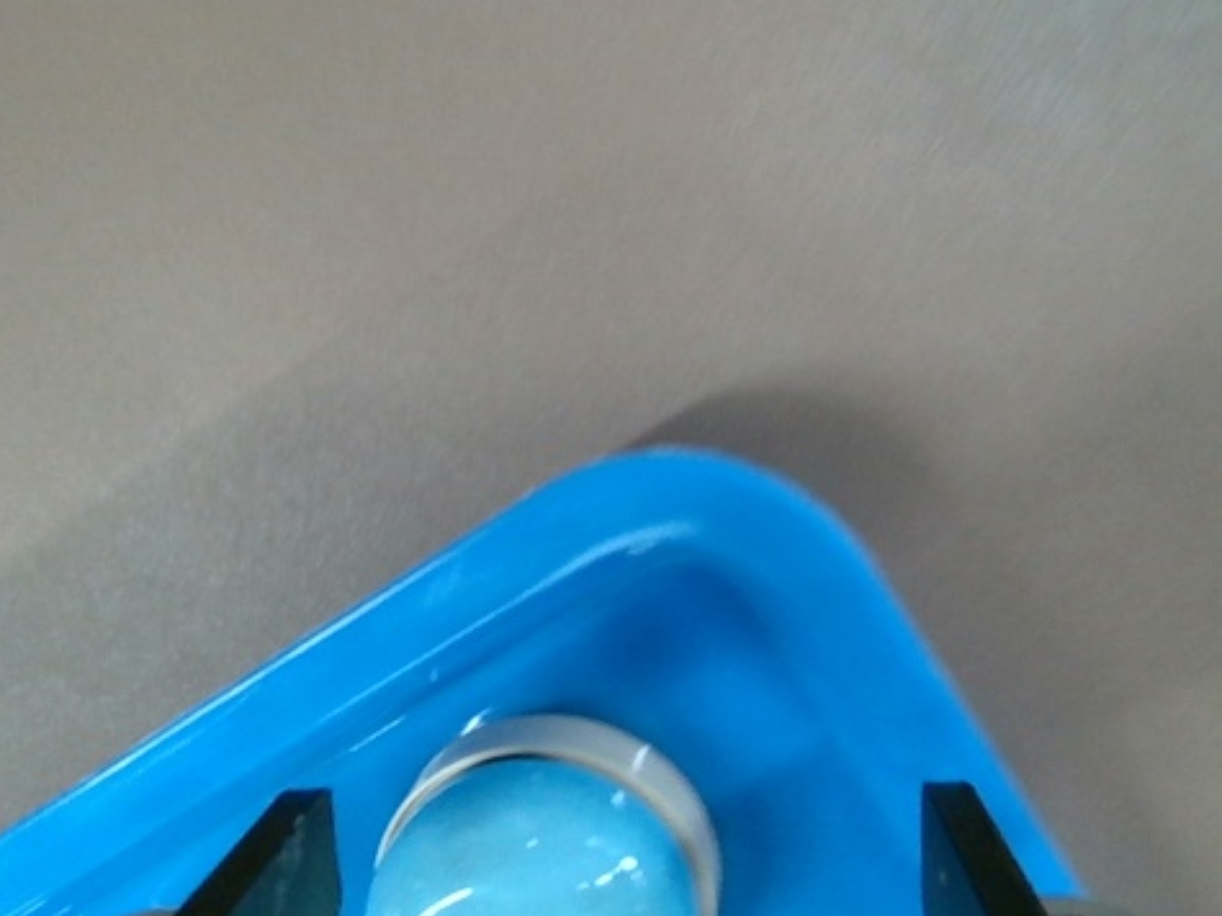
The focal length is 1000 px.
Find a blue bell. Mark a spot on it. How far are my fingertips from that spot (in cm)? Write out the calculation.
Where the fingertips would meet: at (627, 804), depth ≈ 16.4 cm
Blue bell: at (541, 883), depth ≈ 16.0 cm
Forward = object depth - fingertip depth = 16.0 - 16.4 = -0.4 cm
Right of the fingertips ≈ -1.4 cm
Down from the fingertips ≈ 1.2 cm
Distance = sqrt(forward^2 + right^2 + down^2) = sqrt((-0.4)^2 + (-1.4)^2 + 1.2^2) = 1.9 cm
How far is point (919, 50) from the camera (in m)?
0.171
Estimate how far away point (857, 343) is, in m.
0.179
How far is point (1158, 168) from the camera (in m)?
0.171
